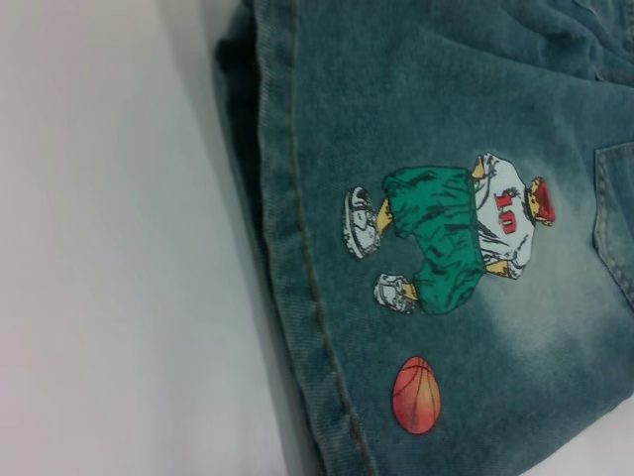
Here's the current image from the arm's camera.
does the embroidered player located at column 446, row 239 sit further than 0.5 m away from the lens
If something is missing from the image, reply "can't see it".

no

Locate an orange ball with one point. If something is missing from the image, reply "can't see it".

column 416, row 396

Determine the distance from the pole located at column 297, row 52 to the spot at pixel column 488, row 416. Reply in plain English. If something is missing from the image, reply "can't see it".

can't see it

